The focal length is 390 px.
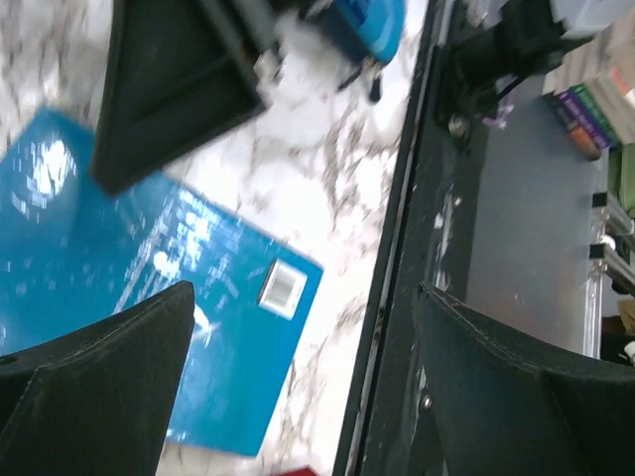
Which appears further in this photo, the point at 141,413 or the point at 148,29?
the point at 148,29

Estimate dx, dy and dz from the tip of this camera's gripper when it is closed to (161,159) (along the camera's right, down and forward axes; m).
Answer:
(-0.061, -0.054, 0.015)

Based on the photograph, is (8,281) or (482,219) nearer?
(8,281)

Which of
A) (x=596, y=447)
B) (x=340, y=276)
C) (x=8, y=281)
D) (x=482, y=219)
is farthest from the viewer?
(x=482, y=219)

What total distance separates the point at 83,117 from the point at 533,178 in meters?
0.624

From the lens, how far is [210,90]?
158 millimetres

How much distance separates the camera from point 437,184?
0.470m

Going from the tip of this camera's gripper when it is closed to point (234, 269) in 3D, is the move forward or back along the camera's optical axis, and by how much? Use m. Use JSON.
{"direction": "forward", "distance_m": 0.125}

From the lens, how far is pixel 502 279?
0.542 metres

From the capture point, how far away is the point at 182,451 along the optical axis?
268 mm

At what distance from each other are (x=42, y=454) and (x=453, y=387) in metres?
0.094

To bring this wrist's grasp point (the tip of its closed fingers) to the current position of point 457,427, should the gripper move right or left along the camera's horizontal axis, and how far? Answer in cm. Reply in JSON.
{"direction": "right", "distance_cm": 4.3}

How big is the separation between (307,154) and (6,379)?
0.314 metres

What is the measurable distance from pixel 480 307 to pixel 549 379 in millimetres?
477

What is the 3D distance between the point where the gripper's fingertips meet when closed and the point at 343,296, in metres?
0.223

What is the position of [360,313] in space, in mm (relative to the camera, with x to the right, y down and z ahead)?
(39, 69, 379)

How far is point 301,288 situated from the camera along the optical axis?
307 mm

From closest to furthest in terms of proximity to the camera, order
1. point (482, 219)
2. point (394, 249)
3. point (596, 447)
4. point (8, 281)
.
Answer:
point (596, 447)
point (8, 281)
point (394, 249)
point (482, 219)

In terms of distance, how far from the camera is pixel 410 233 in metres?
0.435

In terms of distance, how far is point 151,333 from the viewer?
11.0 cm

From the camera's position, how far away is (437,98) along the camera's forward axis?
48.1 centimetres

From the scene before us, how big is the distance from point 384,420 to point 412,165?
27.8 centimetres

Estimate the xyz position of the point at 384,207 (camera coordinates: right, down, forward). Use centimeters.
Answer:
(6.8, -3.7, 41.2)

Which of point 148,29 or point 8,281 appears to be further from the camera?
point 8,281

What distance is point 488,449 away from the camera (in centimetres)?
8.4

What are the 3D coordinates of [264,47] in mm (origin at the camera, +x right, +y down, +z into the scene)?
(-24, -84, 166)

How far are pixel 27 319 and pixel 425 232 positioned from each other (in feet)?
1.228
